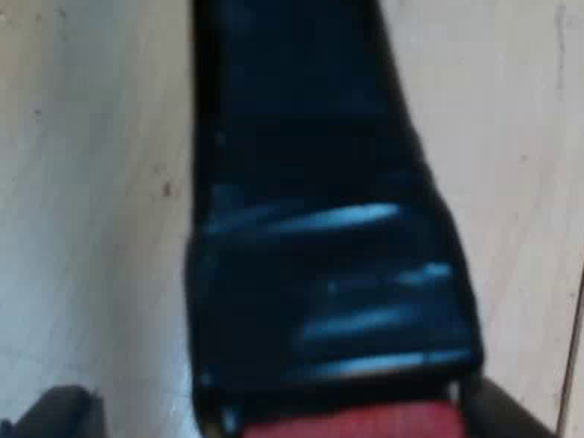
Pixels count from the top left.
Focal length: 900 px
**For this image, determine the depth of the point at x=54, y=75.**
9.9 in

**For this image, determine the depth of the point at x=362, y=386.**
3.7 in

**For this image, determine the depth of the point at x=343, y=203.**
4.0 in

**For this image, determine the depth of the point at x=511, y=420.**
4.0 in

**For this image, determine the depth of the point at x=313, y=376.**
3.7 in

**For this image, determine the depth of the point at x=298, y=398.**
3.7 in

